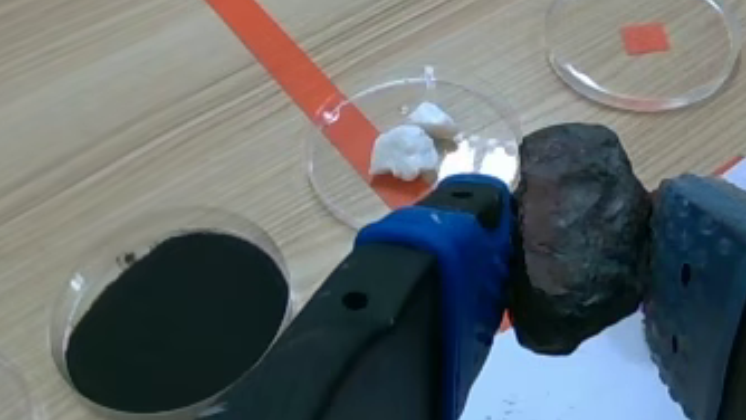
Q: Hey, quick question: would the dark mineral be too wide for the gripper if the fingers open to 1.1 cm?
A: Yes
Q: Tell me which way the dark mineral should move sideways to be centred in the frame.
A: Left
